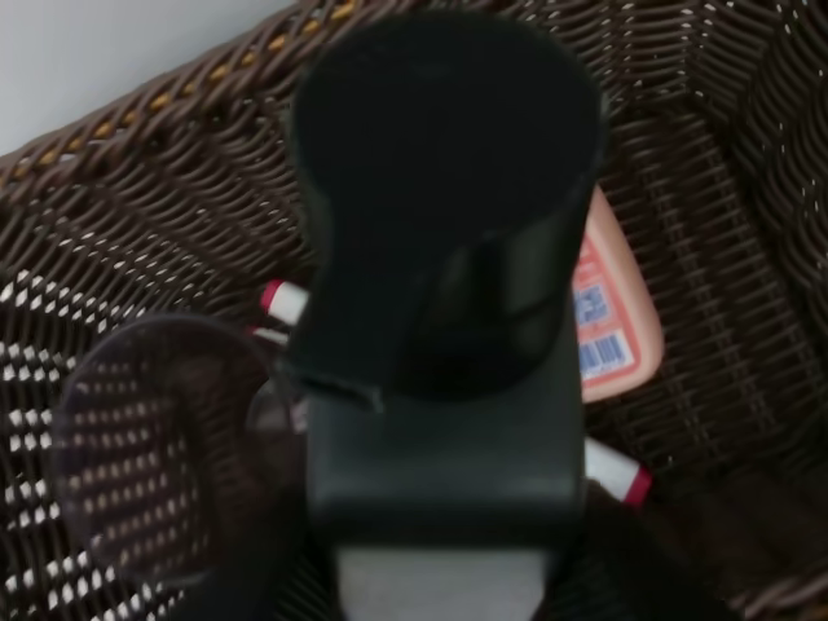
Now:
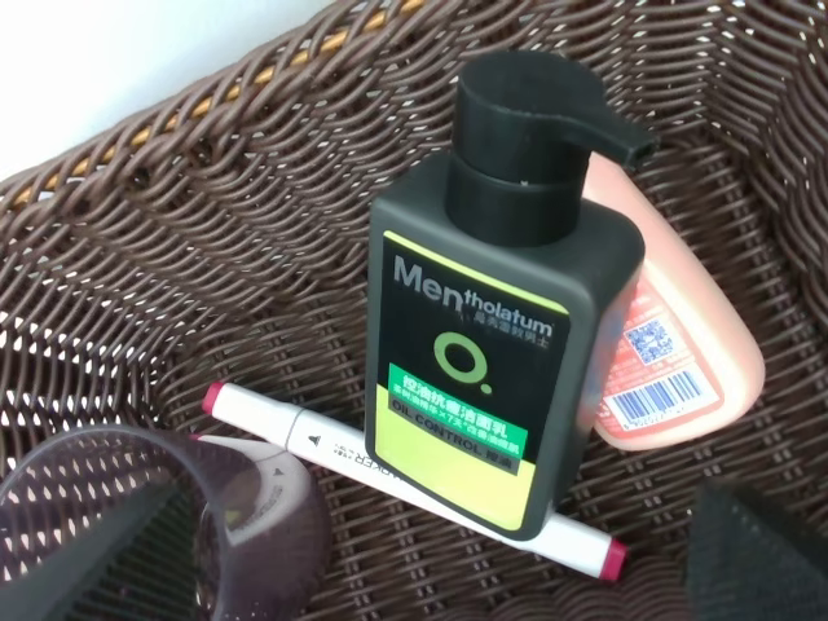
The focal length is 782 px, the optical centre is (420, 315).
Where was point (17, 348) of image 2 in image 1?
[34, 307]
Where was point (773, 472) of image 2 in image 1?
[748, 418]
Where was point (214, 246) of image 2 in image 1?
[223, 209]
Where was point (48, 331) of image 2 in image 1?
[65, 290]
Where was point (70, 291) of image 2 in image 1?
[86, 252]
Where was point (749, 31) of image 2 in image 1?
[730, 4]
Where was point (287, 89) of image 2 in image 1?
[298, 56]
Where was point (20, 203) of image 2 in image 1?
[42, 165]
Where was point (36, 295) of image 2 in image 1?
[54, 255]
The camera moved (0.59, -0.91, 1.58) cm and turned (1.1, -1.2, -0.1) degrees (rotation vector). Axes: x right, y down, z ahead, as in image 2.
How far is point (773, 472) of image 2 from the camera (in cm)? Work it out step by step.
Same point in image 1: (748, 418)
Lens distortion: small
Without the rotation = (748, 418) rotated by (-1.1, 1.2, 0.1) degrees = (768, 435)
Disparity in y = 435 − 472 = -37 px
Pixels from centre = 435 − 315 = 120 px
Depth = (focal length × move down − pixels from centre × move ahead) ÷ disparity = (782 × (-0.91) − 120 × 1.58) ÷ (-37) = (-711.62 − 189.6) ÷ (-37) = -901.22 ÷ (-37) = 24.4 cm
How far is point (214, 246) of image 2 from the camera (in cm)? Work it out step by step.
Same point in image 1: (223, 209)
Lens distortion: small
Without the rotation = (223, 209) rotated by (-1.1, 1.2, 0.1) degrees = (241, 224)
Disparity in x = 241 − 214 = 27 px
Pixels from centre = 241 − 420 = -179 px
Depth = (focal length × move right − pixels from centre × move ahead) ÷ disparity = (782 × 0.59 − (-179) × 1.58) ÷ 27 = (461.38 − (-282.82)) ÷ 27 = 744.2 ÷ 27 = 27.6 cm
